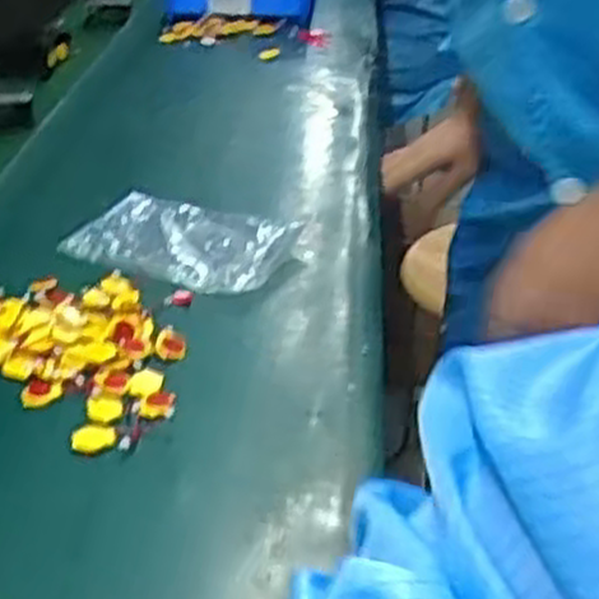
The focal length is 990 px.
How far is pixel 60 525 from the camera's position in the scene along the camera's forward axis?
0.53 m

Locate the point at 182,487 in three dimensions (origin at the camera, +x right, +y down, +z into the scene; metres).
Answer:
(-0.066, 0.105, 0.556)

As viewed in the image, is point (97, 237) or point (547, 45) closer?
point (547, 45)

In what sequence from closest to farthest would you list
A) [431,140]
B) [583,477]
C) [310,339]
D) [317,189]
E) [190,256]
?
[583,477] < [310,339] < [190,256] < [317,189] < [431,140]

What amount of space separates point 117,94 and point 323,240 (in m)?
0.38

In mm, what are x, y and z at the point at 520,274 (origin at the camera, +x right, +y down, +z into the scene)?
(158, -19, 736)

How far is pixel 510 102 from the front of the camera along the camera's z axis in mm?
776

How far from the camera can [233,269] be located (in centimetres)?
76.6

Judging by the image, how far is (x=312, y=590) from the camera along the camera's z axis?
1.049 feet

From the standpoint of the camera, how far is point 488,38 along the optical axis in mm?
760

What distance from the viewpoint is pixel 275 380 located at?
2.095 ft

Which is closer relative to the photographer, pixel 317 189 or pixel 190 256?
pixel 190 256

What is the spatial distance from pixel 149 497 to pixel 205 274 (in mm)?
248

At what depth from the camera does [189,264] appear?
2.524 ft

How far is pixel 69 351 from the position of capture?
656mm

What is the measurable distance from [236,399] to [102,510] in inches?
4.72

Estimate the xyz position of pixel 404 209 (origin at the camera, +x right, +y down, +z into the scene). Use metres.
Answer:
(0.170, -0.148, 1.644)

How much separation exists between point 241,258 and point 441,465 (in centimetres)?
48.4

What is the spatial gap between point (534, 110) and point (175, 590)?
460 millimetres

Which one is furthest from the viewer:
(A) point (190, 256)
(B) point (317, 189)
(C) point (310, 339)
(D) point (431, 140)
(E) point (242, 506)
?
(D) point (431, 140)

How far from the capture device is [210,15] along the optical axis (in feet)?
4.64

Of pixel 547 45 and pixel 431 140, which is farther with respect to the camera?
pixel 431 140

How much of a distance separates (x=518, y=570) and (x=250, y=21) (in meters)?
1.25
